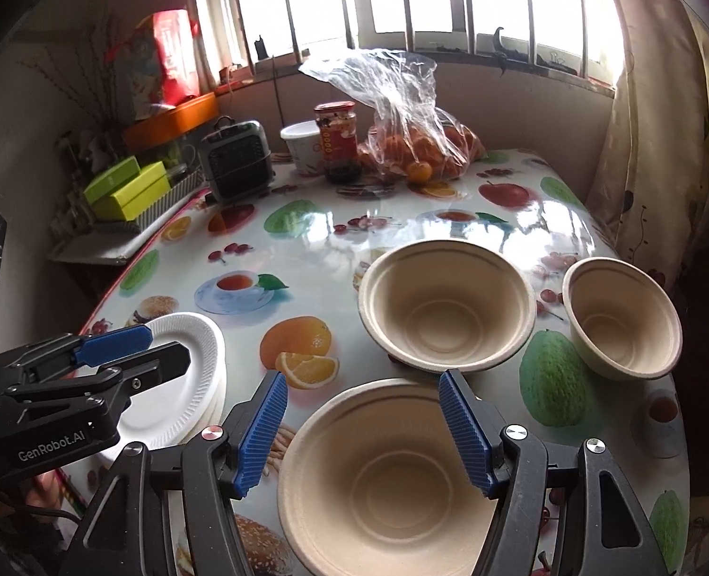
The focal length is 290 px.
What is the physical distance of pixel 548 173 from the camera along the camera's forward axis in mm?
415

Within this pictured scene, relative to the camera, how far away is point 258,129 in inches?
16.38

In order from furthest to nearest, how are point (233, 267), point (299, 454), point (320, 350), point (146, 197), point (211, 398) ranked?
1. point (146, 197)
2. point (233, 267)
3. point (320, 350)
4. point (211, 398)
5. point (299, 454)

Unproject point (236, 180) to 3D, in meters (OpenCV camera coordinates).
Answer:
(-0.202, -0.184, 0.445)

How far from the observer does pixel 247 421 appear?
0.264ft

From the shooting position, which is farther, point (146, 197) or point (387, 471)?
point (146, 197)

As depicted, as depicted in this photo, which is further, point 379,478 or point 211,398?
point 211,398

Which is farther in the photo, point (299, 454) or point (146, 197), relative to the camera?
point (146, 197)

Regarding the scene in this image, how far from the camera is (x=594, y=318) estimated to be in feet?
0.670

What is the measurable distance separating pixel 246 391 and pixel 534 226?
37.9cm

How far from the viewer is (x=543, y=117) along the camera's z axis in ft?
1.548

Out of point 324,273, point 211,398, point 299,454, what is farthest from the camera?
point 324,273

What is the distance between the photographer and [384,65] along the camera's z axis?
1.323 feet

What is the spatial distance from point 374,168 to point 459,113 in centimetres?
28.5

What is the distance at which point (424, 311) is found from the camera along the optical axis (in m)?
0.246

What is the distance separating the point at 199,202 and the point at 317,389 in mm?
478

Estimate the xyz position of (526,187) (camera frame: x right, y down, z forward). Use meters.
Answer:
(0.279, -0.168, 0.396)

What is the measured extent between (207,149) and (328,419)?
0.440 meters

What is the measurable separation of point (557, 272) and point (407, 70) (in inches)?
16.25

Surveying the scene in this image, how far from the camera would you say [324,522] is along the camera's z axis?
124mm

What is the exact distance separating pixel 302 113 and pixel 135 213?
1.571 ft

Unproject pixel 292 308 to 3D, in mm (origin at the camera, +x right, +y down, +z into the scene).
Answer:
(-60, 20, 276)

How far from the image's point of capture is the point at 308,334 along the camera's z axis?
25.1cm
